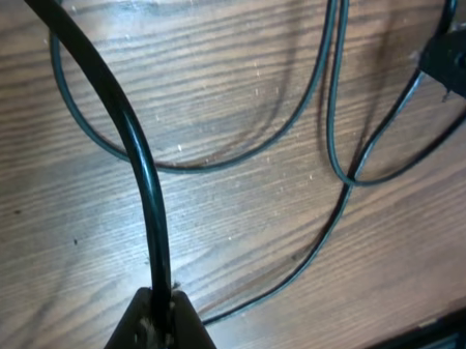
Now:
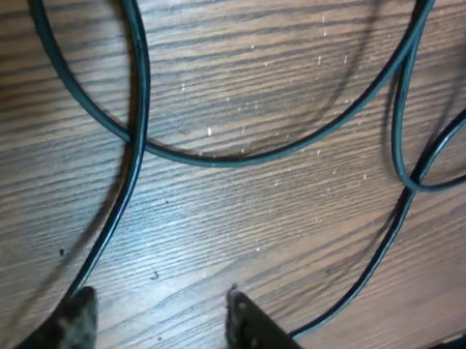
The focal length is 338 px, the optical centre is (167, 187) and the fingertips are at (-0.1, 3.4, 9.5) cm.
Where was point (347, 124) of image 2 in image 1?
[288, 137]
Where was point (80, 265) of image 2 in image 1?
[90, 252]
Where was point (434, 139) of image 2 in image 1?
[363, 145]
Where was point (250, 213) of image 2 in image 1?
[219, 209]
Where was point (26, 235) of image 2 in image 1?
[49, 229]
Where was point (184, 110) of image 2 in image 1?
[159, 133]
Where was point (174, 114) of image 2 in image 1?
[152, 136]
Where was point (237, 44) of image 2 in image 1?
[193, 85]
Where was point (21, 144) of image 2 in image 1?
[45, 162]
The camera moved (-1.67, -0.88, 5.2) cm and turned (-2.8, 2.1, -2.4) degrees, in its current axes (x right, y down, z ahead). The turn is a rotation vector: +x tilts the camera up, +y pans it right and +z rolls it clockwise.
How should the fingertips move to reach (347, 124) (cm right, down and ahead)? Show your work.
Match in image 1: (288, 137)
Lens distortion: small
Without the rotation = (288, 137) rotated by (2.8, -2.1, 2.4) degrees = (277, 126)
Disparity in x = 277 − 347 = -70 px
Pixels from centre = 277 − 167 = 110 px
Depth = (focal length × move right − pixels from centre × move ahead) / disparity = (338 × (-1.67) − 110 × 5.2) / (-70) = (-564.46 − 572) / (-70) = -1136.46 / (-70) = 16.2 cm
Right of the camera = (x − centre x) × depth / focal length = (347 − 167) × 16.2 / 338 = 8.6 cm
Down from the camera = (y − centre y) × depth / focal length = (124 − 187) × 16.2 / 338 = -3.0 cm
Offset = (right, down, depth) − fingertips = (8.6, -3.0, 16.2) − (-0.1, 3.4, 9.5) = (8.7, -6.4, 6.7) cm
Between the fingers? no
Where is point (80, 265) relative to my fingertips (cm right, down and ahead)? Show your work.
Match in image 1: (90, 252)
Lens distortion: small
Without the rotation = (90, 252) rotated by (2.8, -2.1, 2.4) degrees = (75, 232)
Disparity in y = 232 − 265 = -33 px
Pixels from centre = 232 − 187 = 45 px
Depth = (focal length × move down − pixels from centre × move ahead) / disparity = (338 × (-0.88) − 45 × 5.2) / (-33) = (-297.44 − 234) / (-33) = -531.44 / (-33) = 16.1 cm
Right of the camera = (x − centre x) × depth / focal length = (80 − 167) × 16.1 / 338 = -4.1 cm
Down from the camera = (y − centre y) × depth / focal length = (265 − 187) × 16.1 / 338 = 3.7 cm
Offset = (right, down, depth) − fingertips = (-4.1, 3.7, 16.1) − (-0.1, 3.4, 9.5) = (-4.0, 0.3, 6.6) cm
Between the fingers? no
